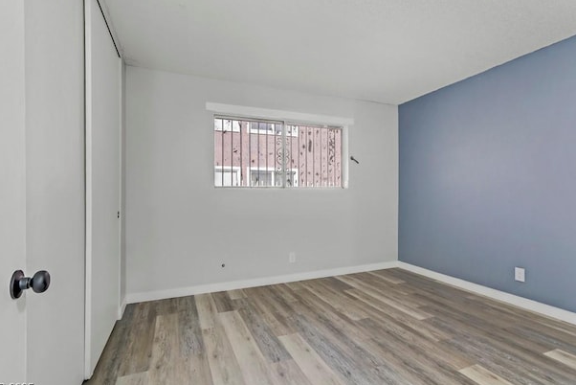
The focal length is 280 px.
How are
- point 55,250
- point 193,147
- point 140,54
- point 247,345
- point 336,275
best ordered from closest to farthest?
point 55,250, point 247,345, point 140,54, point 193,147, point 336,275

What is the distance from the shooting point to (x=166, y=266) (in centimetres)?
293

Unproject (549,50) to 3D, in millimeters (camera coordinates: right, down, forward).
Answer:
(2347, -1274, 2511)

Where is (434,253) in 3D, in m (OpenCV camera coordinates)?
(1.91, 0.79, 3.61)

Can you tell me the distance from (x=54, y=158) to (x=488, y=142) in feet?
12.2

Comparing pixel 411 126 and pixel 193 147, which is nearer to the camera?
pixel 193 147

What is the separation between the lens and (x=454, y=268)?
3.37 m

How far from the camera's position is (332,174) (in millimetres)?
3950

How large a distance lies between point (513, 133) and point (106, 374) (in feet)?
13.0

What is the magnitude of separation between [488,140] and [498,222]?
0.89 m

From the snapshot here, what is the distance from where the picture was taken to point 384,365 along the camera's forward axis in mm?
1797

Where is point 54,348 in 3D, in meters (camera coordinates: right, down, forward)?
(-1.03, 0.69, 1.21)

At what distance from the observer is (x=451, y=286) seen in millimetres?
3291

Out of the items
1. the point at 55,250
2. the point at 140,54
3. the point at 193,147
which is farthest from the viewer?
the point at 193,147

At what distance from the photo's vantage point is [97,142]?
1762 millimetres

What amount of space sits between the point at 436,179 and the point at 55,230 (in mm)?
3826

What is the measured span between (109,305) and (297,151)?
8.57 feet

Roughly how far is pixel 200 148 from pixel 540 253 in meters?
3.52

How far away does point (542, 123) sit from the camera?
2589 millimetres

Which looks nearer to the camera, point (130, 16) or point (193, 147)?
point (130, 16)

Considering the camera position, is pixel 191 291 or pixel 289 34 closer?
pixel 289 34

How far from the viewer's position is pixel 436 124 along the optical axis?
3.61 m

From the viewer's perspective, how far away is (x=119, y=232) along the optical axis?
246 centimetres
